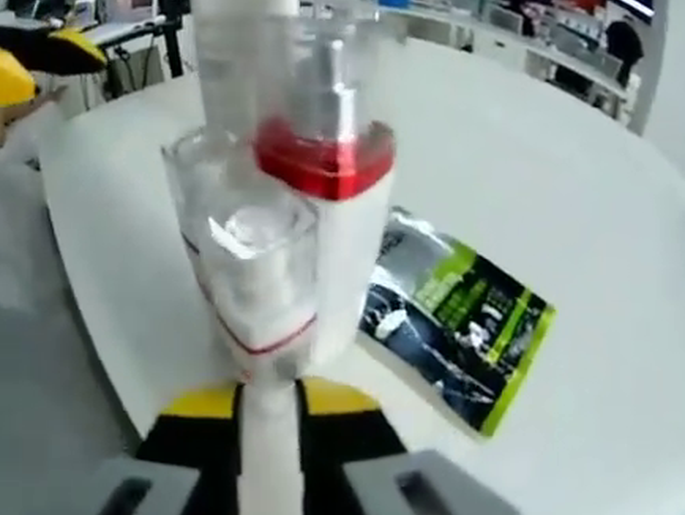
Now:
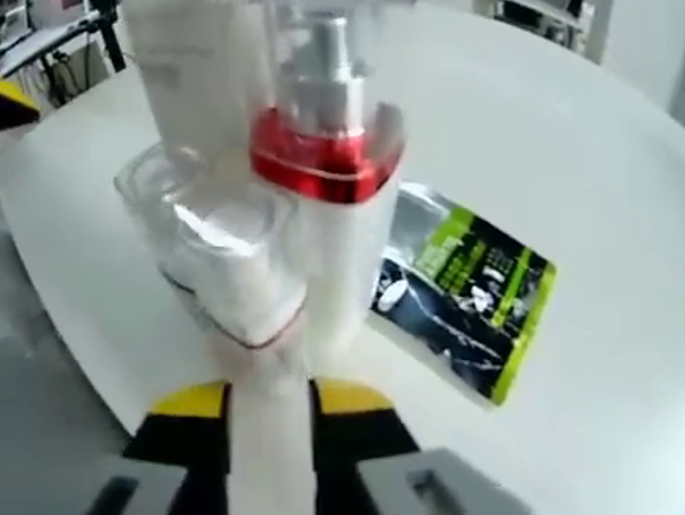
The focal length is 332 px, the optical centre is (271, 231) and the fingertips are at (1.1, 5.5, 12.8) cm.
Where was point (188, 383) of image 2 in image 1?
[199, 384]
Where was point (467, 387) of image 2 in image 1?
[458, 418]
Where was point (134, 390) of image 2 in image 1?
[146, 388]
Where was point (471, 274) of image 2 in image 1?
[470, 310]
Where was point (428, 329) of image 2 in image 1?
[423, 359]
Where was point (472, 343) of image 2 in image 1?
[466, 377]
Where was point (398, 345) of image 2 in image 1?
[391, 370]
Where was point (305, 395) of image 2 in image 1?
[293, 397]
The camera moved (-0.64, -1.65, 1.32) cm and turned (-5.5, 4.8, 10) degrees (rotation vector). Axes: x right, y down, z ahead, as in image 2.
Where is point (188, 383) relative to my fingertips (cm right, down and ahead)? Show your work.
In image 1: (199, 384)
Lens distortion: too large to triangulate
Depth by eye ≈ 16.4 cm
Right of the camera ≈ -4.5 cm
Down from the camera ≈ 8.3 cm
From the fingertips = (right, down, depth) − fingertips = (-4.5, 8.3, 16.4) − (1.1, 5.5, 12.8) = (-5.6, 2.8, 3.6) cm
Between the fingers? no
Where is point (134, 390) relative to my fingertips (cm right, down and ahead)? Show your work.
In image 1: (146, 388)
Lens distortion: too large to triangulate
Depth by eye ≈ 16.2 cm
Right of the camera ≈ -7.8 cm
Down from the camera ≈ 9.1 cm
From the fingertips = (right, down, depth) − fingertips = (-7.8, 9.1, 16.2) − (1.1, 5.5, 12.8) = (-8.9, 3.6, 3.4) cm
Between the fingers? no
